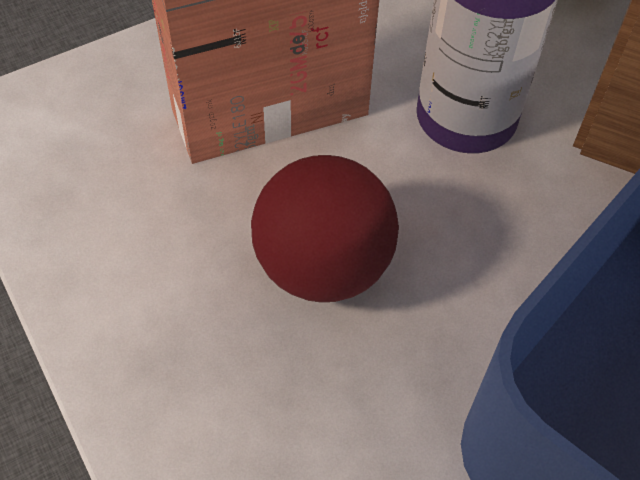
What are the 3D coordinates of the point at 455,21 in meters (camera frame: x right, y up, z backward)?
(0.061, 0.099, -0.409)

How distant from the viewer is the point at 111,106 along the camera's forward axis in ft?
1.607

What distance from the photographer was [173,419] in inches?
15.61

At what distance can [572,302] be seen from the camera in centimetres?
42.7

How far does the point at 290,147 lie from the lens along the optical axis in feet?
1.565

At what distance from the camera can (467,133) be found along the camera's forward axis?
0.463 metres

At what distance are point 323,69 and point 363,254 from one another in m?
0.110

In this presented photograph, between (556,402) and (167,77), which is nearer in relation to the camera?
(556,402)

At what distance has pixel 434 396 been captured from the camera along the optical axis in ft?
1.327

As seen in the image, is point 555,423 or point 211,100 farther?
point 211,100

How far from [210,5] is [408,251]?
150mm

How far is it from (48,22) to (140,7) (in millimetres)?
160

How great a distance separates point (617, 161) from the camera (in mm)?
470

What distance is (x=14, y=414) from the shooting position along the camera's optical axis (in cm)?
119.5

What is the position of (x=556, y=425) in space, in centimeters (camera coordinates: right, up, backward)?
(10.3, -8.1, -39.5)

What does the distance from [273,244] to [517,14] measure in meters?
0.145

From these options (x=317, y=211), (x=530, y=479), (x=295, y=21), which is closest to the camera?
(x=530, y=479)
